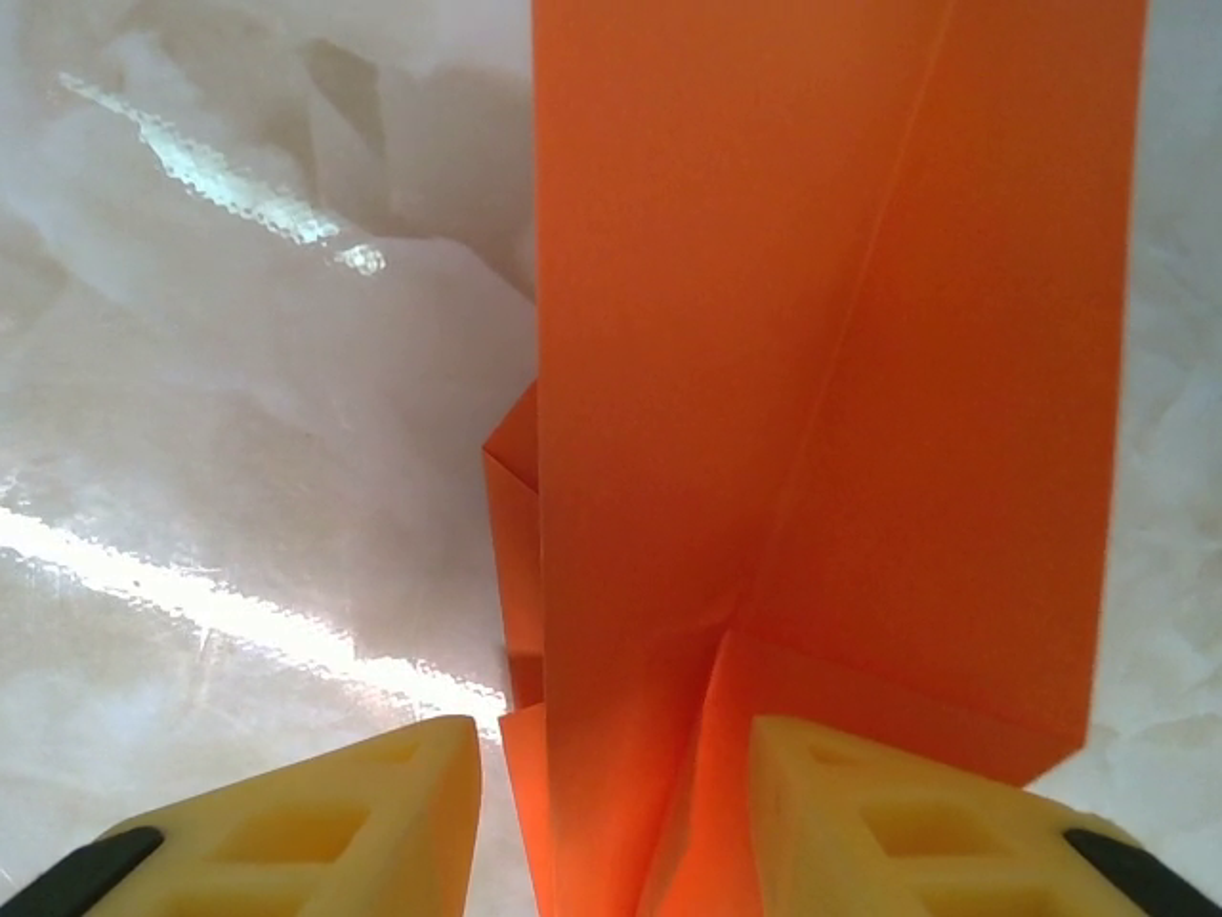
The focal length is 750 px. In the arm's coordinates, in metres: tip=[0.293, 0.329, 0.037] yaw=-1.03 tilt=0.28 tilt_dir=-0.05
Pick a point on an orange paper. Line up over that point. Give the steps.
Orange paper: pixel (816, 438)
Spot straight below the gripper: (599, 692)
Error right in the picture: about 0.033 m
Error up in the picture: about 0.034 m
Picture right, in the arm's axes = (cos(yaw), sin(yaw)) = (cos(-1.03), sin(-1.03)) = (0.515, -0.857)
Picture up, in the arm's axes = (-sin(yaw), cos(yaw)) = (0.857, 0.515)
Move = error right * picture right + error up * picture up = 0.033 * (0.515, -0.857) + 0.034 * (0.857, 0.515) = (0.046, -0.011) m
Goal = tip + move = (0.293, 0.329) + (0.046, -0.011) = (0.339, 0.318) m
Length of the move = sqrt(0.046^2 + (-0.011)^2) = 0.047 m
Already lined up (within 0.02 m)? 0.047 >= 0.02, so no
